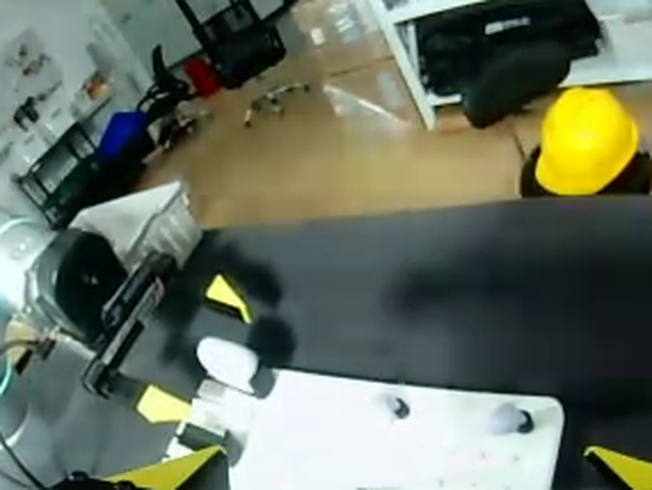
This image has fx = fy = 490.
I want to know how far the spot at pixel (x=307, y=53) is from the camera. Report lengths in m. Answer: ~3.961 m.
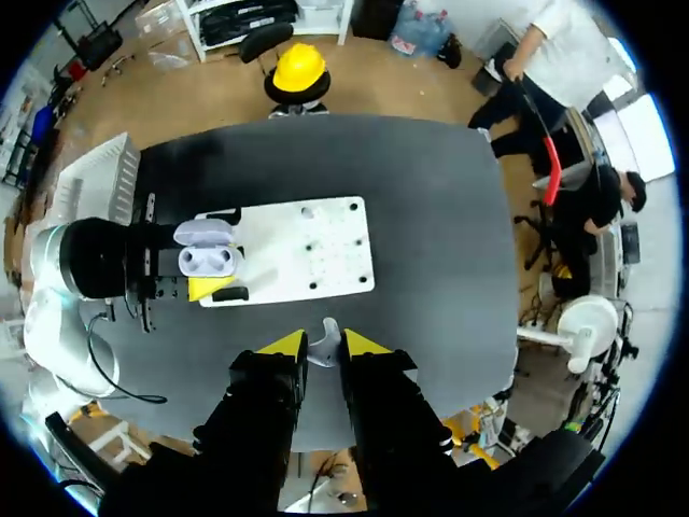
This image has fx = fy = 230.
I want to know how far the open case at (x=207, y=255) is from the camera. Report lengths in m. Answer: ~0.153 m.
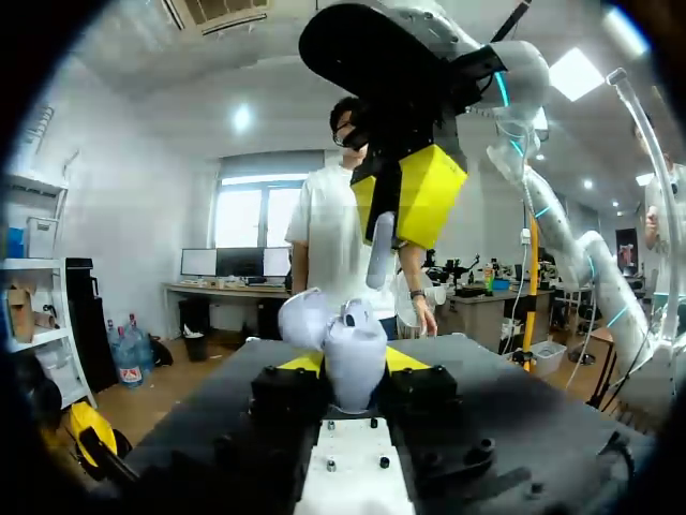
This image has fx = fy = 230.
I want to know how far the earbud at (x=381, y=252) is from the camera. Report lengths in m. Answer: ~0.094 m.
